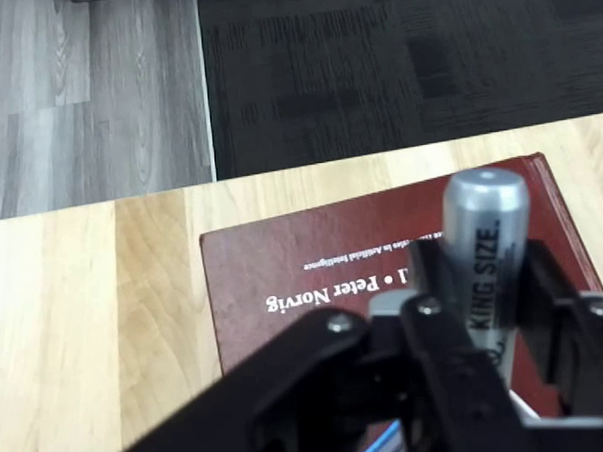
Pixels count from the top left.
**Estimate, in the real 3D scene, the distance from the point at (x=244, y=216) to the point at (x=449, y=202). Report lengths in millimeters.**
241 mm.

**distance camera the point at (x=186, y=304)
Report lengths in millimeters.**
366 mm.

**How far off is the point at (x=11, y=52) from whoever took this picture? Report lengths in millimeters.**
1625 mm.

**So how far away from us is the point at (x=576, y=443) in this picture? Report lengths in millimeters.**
89 mm.

